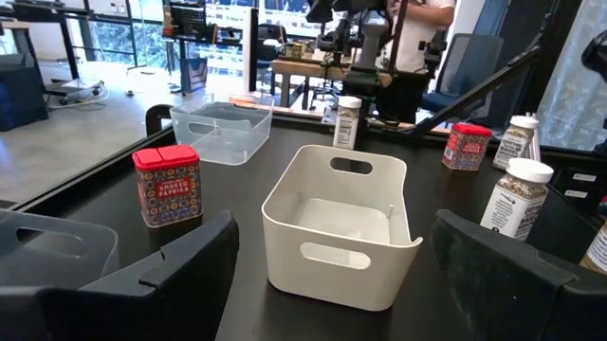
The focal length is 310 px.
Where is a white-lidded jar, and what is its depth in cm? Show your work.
Location: (519, 194)
Edge pixels: (495, 187), (541, 206)
Span in pixels = √((541 - 495)² + (206 - 187)²) = 50 px
Physical span ≈ 6.0 cm
Distance = focal length × physical span / span in pixels = 310 × 6.0 / 50 = 37.2 cm
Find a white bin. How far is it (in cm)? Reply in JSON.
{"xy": [317, 273], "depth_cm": 29.4}
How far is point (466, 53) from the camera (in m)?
2.328
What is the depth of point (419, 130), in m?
0.791
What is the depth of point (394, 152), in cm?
72.4
